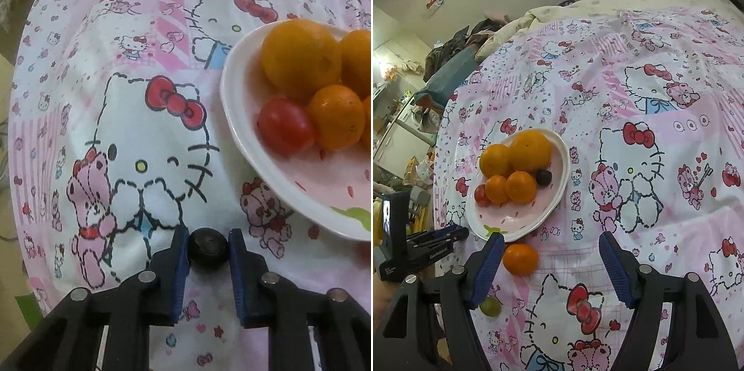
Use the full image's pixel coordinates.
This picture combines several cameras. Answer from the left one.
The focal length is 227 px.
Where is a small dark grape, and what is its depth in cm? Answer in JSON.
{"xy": [208, 247], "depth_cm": 11.0}
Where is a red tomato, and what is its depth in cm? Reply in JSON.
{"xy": [285, 126], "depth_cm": 12.4}
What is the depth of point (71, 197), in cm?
12.9
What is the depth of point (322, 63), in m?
0.12
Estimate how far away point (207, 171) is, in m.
0.13
